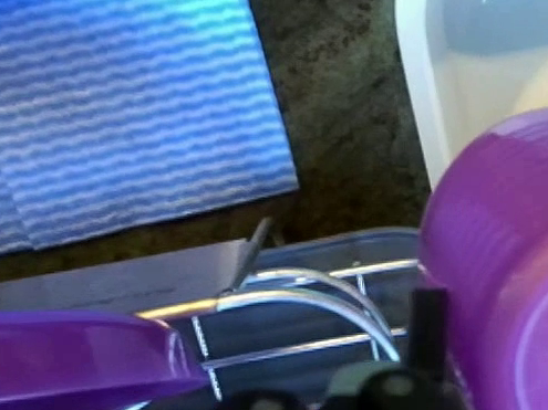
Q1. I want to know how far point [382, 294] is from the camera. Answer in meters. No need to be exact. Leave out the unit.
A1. 0.35

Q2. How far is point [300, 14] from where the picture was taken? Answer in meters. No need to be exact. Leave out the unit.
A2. 0.37

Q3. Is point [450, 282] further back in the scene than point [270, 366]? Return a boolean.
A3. False

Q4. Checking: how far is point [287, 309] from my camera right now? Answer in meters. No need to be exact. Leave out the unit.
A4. 0.36

